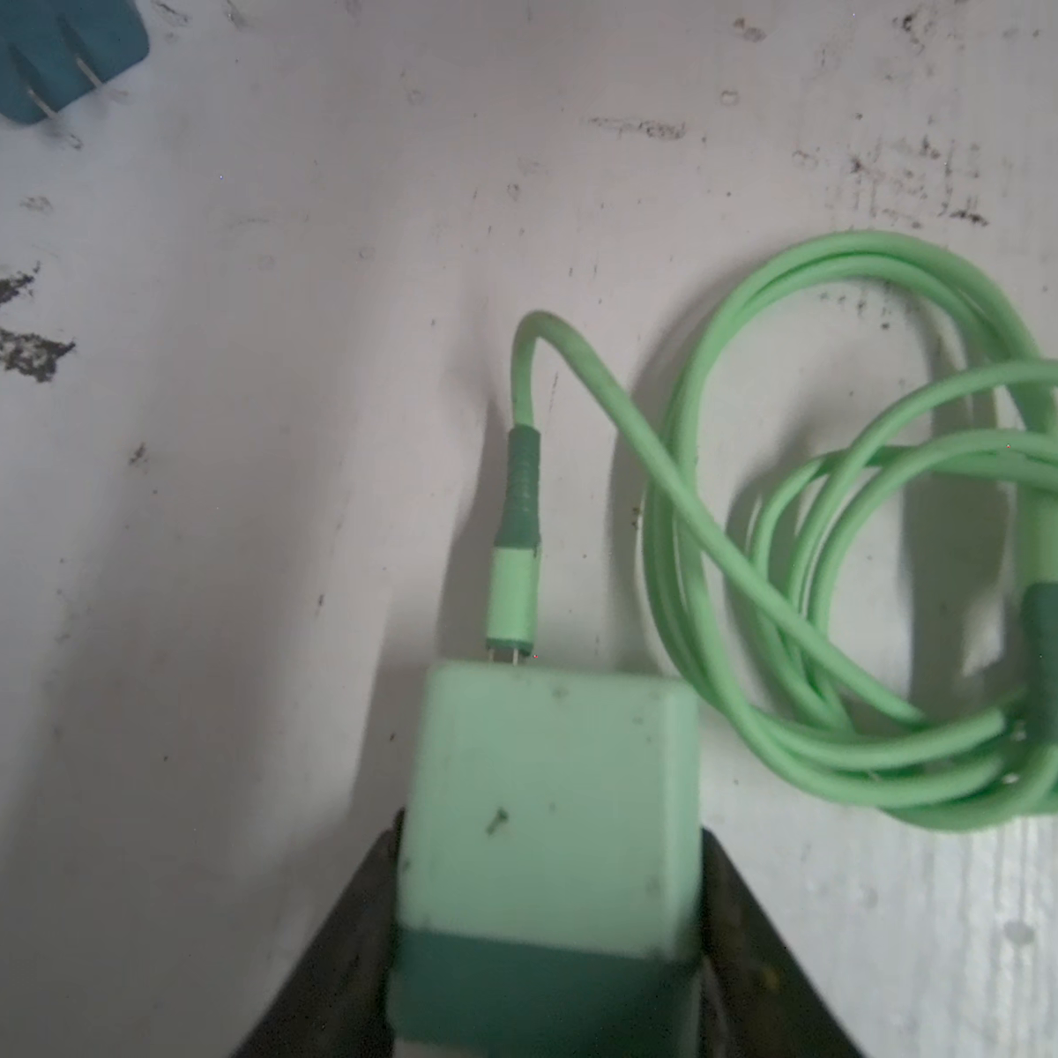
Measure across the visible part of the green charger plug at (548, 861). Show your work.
True span ≈ 4.0 cm
Opposite edges: (399, 857), (701, 866)
Span in pixels = √((701 − 399)² + (866 − 857)²) = 302 px
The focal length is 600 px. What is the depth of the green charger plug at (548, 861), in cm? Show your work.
Depth = focal length × true span / span in pixels = 600 × 4.0 / 302 = 7.9 cm
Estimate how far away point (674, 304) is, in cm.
12.3
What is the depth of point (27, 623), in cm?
12.2
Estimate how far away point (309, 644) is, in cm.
11.5
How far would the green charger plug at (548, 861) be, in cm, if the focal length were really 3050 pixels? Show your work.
Depth = focal length × true span / span in pixels = 3050 × 4.0 / 302 = 40.4 cm
